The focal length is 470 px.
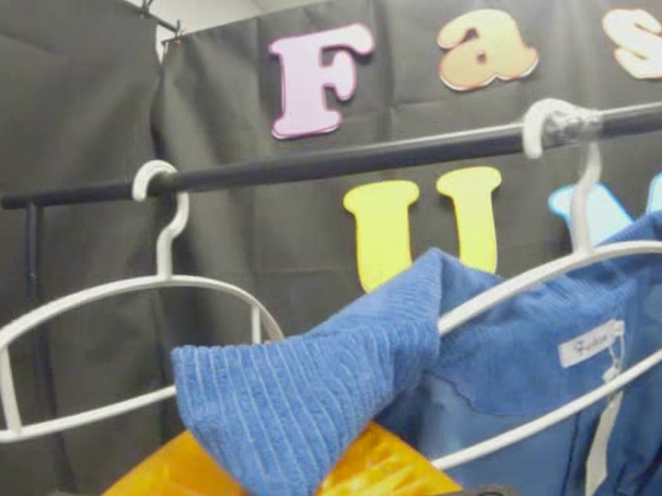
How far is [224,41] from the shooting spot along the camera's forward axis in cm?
116.3

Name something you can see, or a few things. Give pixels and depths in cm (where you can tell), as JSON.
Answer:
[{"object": "white hanger", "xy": [613, 252]}, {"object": "blue jacket", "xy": [296, 394]}, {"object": "black rail", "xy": [470, 140], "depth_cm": 24.4}]

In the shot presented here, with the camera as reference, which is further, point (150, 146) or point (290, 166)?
point (150, 146)

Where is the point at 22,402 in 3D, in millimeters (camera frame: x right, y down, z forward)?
(-590, 396, 750)

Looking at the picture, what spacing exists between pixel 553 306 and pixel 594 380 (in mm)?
64

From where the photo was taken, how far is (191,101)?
113.3 cm

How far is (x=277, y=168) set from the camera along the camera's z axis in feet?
0.946

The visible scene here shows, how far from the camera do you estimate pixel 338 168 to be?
10.85 inches

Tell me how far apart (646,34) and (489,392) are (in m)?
1.105

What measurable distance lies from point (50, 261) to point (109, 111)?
0.474 metres

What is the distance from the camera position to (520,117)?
91.8 centimetres

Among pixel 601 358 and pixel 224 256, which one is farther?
pixel 224 256

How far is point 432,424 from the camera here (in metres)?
0.212

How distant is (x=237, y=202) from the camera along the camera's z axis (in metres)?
1.068

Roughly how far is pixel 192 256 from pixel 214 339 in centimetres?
22.5

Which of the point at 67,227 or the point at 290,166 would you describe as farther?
the point at 67,227

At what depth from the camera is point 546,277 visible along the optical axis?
0.214 m

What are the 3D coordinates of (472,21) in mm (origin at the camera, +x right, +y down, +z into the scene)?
(371, -609, 985)
